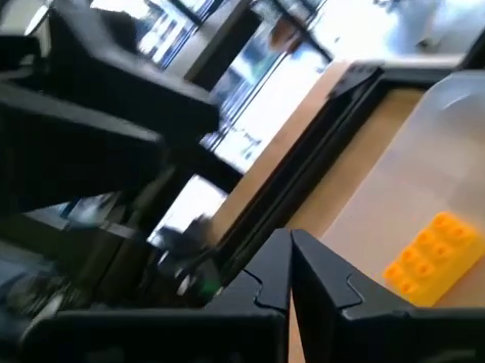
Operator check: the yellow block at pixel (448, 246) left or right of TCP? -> right
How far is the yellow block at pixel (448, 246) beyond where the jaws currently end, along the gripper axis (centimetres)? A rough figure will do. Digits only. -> 9
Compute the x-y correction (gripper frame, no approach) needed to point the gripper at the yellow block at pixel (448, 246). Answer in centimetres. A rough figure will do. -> right by 11; down by 6
